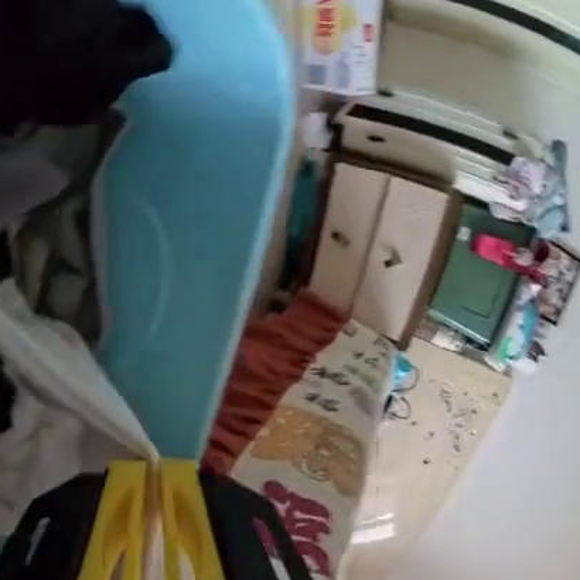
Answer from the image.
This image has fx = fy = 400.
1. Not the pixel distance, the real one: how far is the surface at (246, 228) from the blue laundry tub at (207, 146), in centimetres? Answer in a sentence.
Between the surface at (246, 228) and the blue laundry tub at (207, 146), the distance is 6.2 centimetres.
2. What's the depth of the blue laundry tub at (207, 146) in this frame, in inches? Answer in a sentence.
Looking through the camera, the blue laundry tub at (207, 146) is about 10.5 inches away.
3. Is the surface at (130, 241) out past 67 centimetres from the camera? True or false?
false
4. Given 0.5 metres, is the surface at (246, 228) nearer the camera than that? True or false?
true
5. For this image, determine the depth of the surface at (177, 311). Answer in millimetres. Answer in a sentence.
From the viewpoint of this photo, the surface at (177, 311) is 278 millimetres away.
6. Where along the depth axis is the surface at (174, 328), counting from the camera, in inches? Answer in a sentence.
From the viewpoint of this photo, the surface at (174, 328) is 11.0 inches away.
